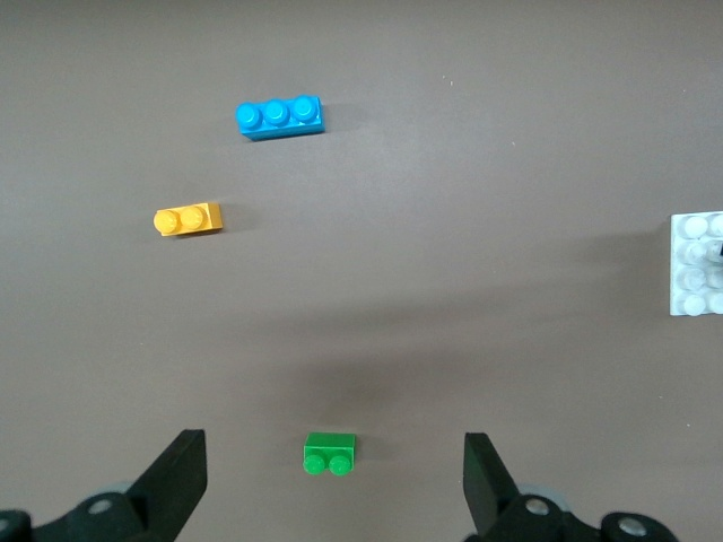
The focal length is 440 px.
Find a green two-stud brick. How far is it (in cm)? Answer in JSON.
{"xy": [328, 451], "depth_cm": 54.1}
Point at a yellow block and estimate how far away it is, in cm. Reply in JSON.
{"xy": [199, 217], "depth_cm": 50.0}
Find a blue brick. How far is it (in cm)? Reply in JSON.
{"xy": [277, 117], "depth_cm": 47.9}
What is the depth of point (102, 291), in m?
0.563
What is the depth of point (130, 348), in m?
0.572
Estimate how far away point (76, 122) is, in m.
0.535
